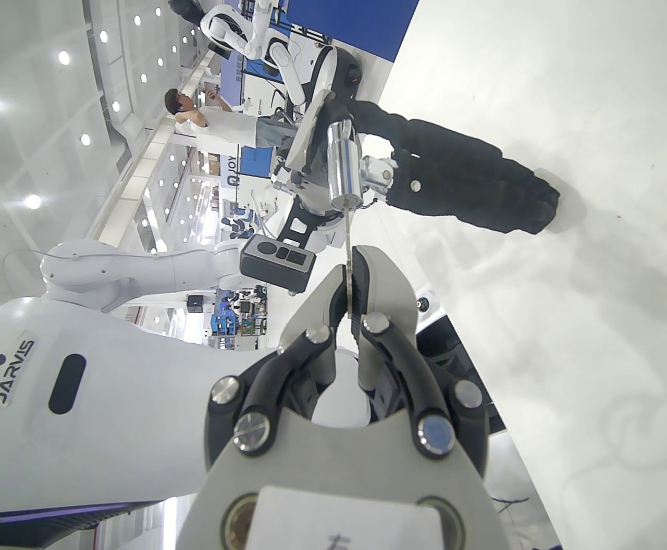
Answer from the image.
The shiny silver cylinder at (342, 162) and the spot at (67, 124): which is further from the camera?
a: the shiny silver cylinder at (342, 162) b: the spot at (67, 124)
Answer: b
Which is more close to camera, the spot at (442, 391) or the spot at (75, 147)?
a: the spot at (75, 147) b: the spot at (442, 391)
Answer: b
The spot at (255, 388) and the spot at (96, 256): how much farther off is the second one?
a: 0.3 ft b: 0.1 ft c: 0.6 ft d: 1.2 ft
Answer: d
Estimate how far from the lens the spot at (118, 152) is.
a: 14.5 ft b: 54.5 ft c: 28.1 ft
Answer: a
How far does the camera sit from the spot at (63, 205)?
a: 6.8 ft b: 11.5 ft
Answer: b
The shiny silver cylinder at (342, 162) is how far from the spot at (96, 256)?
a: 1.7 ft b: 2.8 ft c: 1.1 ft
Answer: a
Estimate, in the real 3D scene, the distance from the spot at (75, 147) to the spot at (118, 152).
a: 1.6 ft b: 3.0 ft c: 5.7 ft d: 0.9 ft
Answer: b
